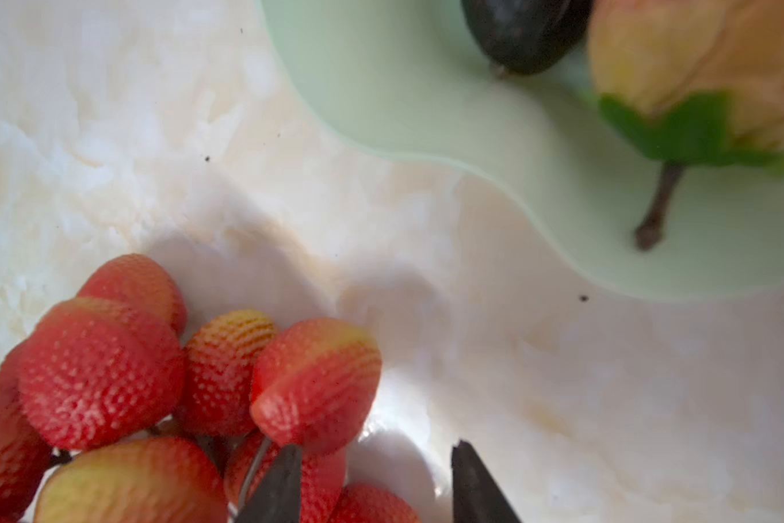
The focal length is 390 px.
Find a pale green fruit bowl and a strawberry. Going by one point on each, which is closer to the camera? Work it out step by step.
Pale green fruit bowl: pixel (780, 225), depth ~ 7.1 cm
Strawberry: pixel (316, 369), depth ~ 10.4 cm
Comparison: 7.1 < 10.4
Closer to the camera: pale green fruit bowl
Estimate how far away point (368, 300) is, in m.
0.14
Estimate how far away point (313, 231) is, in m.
0.14
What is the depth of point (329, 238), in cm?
14.3
